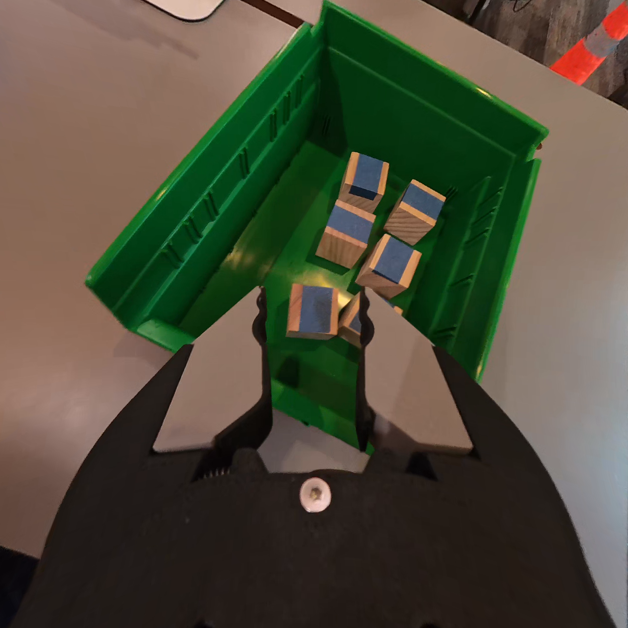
Q: The surface at [602, 419] vs the surface at [508, 14]: is the first one farther from the camera? Yes or no?
A: No.
Q: whether the surface at [451, 110] is farther from the viewer than the surface at [63, 57]
Yes or no?
A: No.
Q: Distance between the surface at [451, 110] and the surface at [508, 14] please
A: 2.657 metres or so.
